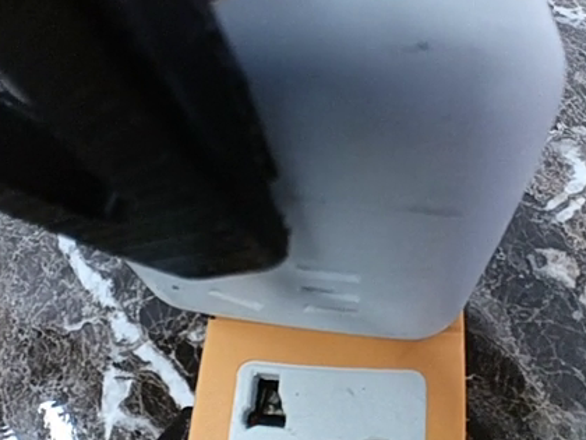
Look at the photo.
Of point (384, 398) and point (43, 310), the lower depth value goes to point (384, 398).
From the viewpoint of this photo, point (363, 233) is 4.8 cm away.
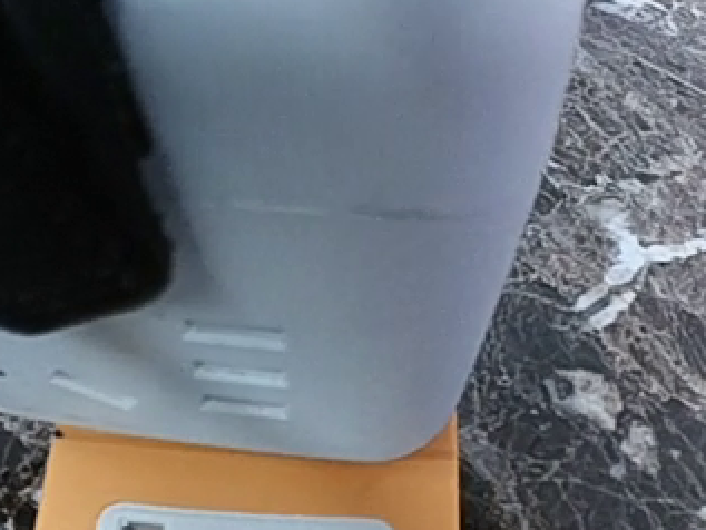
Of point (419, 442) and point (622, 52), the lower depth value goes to point (419, 442).
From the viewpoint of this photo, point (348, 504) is 8.4 cm away.
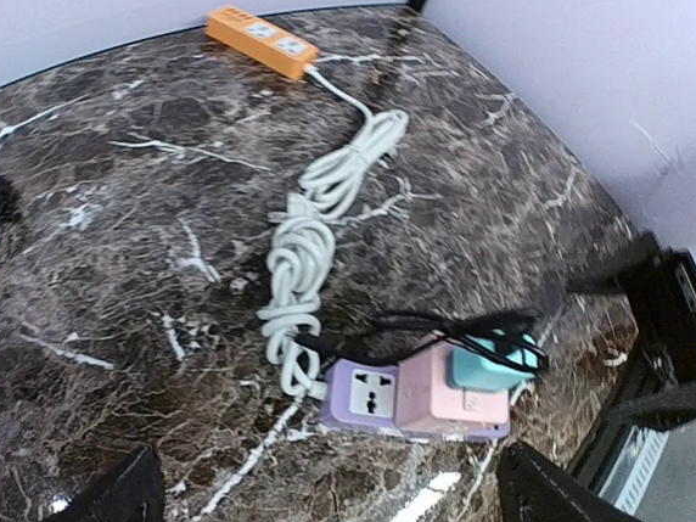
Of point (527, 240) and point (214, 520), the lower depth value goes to point (214, 520).
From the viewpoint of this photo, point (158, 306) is 30.6 cm away.
